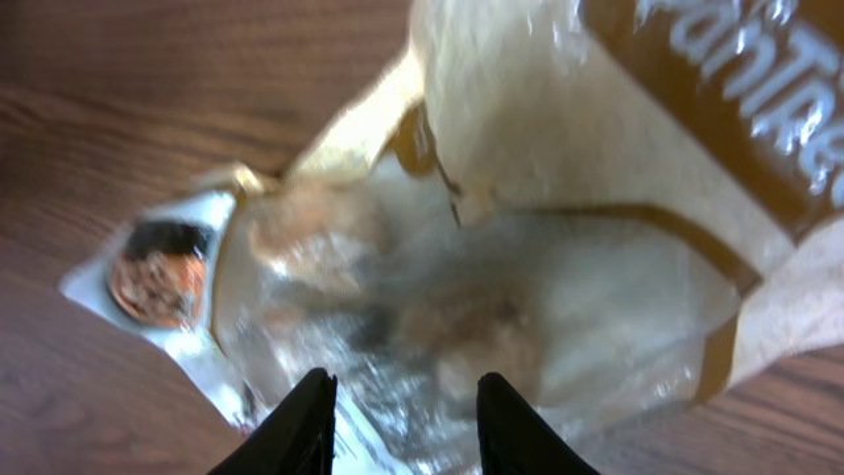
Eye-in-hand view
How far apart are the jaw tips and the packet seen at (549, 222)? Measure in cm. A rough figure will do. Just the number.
6
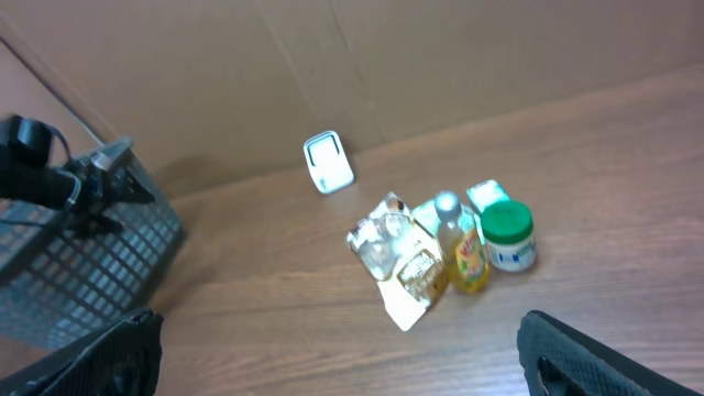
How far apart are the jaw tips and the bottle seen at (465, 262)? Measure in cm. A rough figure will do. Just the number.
41
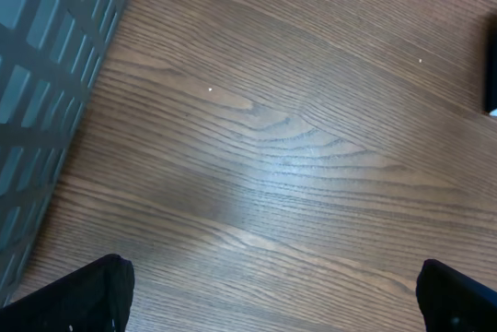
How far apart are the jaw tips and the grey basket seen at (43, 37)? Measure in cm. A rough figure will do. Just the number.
15
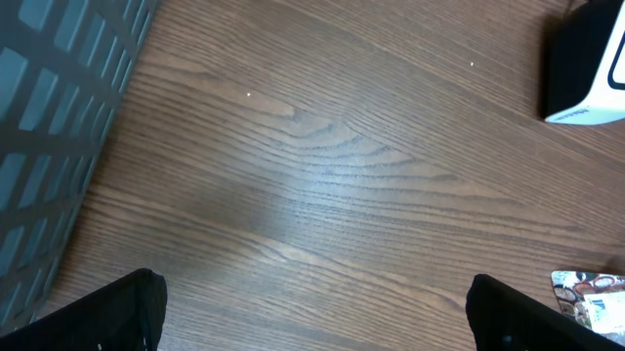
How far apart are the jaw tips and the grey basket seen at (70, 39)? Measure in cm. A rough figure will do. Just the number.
14
